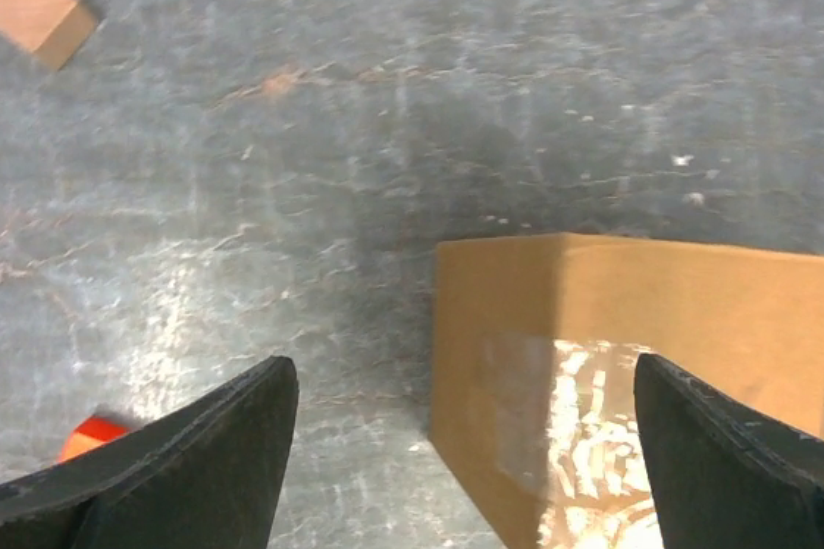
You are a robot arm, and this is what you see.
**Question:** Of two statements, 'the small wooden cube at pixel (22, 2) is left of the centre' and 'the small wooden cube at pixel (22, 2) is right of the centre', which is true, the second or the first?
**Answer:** the first

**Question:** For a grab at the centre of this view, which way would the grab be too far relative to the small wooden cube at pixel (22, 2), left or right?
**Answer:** right

